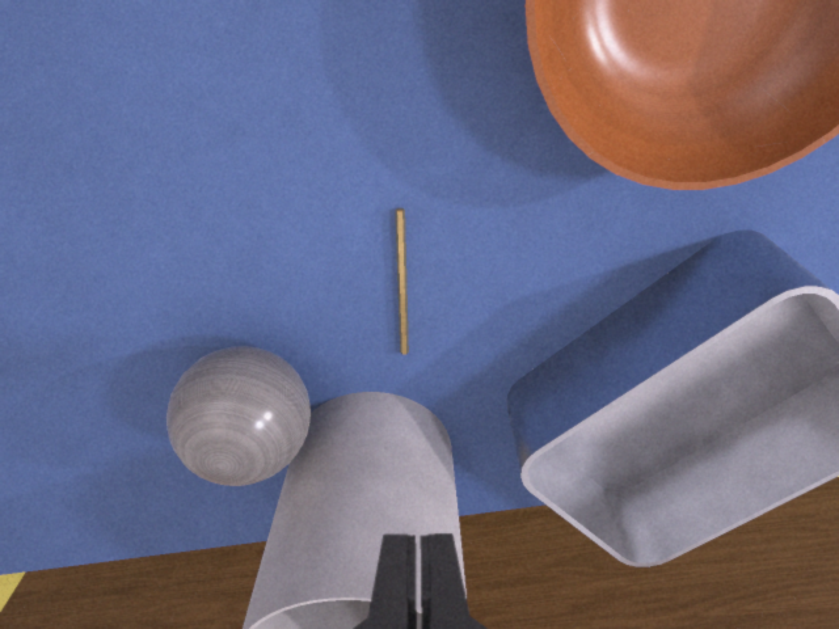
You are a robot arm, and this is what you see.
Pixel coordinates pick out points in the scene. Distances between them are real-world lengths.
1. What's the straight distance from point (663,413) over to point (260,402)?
21.8 cm
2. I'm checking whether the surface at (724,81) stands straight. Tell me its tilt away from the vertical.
59°
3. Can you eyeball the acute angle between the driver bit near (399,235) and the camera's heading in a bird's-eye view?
0°
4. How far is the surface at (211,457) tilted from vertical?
81°
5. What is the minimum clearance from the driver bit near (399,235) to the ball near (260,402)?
5.1 cm
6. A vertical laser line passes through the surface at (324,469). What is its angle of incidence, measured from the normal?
89°
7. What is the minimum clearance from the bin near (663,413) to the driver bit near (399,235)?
6.1 cm
